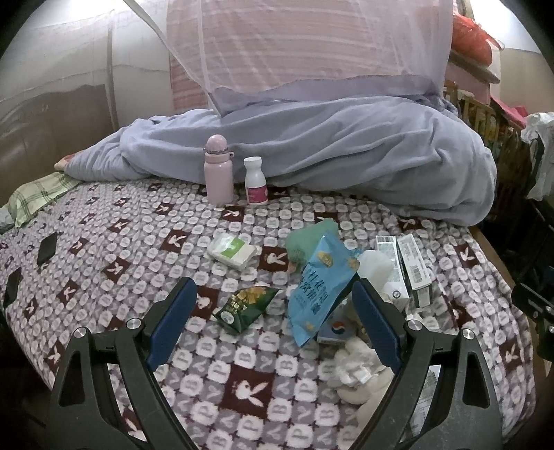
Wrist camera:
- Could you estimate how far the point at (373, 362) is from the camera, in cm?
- 15.8 centimeters or so.
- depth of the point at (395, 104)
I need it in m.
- 0.407 meters, roughly.
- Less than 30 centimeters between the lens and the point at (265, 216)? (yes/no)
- no
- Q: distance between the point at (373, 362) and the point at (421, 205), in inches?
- Close to 13.6 inches.
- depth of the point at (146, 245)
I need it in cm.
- The depth is 37.9 centimeters.
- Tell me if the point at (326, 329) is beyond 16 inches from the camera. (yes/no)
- no
